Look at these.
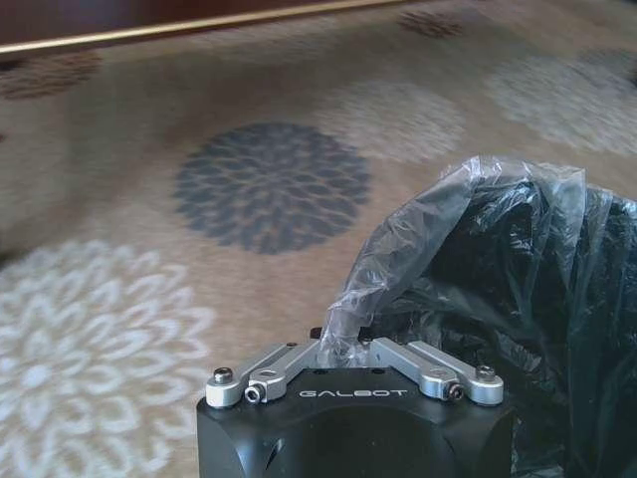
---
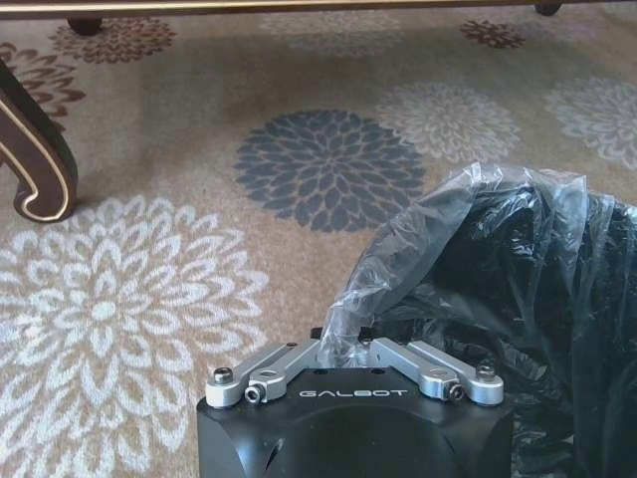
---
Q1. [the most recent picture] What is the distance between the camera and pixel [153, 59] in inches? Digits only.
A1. 39.0

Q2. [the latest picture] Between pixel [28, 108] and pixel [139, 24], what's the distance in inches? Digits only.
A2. 29.9

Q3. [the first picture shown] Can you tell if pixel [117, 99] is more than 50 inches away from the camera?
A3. no

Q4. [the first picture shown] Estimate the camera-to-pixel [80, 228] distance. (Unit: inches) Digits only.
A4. 26.0

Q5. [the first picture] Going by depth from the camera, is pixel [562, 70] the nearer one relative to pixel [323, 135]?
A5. no

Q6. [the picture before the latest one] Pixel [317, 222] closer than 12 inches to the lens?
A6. no

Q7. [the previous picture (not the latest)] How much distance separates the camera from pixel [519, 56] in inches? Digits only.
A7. 44.4

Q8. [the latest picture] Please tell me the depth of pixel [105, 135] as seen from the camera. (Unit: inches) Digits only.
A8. 30.8

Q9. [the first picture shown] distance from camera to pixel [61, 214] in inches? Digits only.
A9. 26.7

